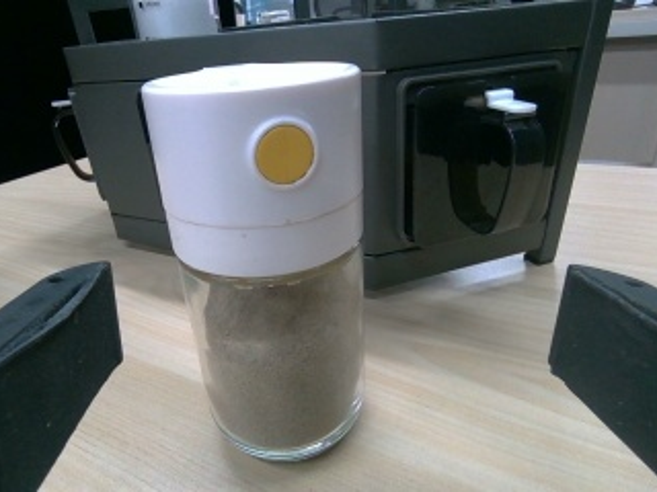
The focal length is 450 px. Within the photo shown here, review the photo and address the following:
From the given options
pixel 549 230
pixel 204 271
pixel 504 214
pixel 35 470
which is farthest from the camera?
pixel 549 230

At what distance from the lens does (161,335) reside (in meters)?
0.248

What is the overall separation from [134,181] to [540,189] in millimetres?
263

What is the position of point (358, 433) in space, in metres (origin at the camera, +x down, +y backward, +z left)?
(0.077, -0.184, -0.012)

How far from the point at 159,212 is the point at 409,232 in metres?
0.184

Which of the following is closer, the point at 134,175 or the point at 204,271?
the point at 204,271

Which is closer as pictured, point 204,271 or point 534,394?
point 204,271

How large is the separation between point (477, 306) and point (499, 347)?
37 mm

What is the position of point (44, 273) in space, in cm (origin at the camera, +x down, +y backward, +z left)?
(2.1, -32.1, 21.6)

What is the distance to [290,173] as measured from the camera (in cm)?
11.3

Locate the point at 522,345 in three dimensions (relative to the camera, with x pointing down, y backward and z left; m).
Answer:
(0.050, -0.232, -0.097)

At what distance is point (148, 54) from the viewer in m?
0.254

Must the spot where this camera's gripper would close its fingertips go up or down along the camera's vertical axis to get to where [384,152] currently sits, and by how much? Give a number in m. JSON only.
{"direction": "up", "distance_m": 0.053}

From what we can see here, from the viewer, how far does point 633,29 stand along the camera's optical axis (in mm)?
1279

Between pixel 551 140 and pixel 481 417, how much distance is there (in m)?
0.144

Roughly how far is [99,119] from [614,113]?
1.518 m

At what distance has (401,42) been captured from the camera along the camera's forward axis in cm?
20.4

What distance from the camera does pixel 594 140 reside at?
1448mm

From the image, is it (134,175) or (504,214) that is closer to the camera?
(504,214)

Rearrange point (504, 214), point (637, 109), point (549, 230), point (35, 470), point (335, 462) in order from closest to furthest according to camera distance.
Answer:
1. point (35, 470)
2. point (335, 462)
3. point (504, 214)
4. point (549, 230)
5. point (637, 109)

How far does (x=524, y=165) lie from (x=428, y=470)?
13.5cm

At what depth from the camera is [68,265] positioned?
13.03 inches

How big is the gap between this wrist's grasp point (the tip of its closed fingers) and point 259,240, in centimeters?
2.1

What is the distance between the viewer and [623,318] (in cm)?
7.9

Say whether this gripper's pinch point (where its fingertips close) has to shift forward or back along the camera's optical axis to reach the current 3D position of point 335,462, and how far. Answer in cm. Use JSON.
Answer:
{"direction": "forward", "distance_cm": 5.9}

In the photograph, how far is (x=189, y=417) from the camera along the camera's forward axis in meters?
0.193

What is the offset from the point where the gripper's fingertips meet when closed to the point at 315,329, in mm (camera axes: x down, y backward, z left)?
(20, -28, 4)
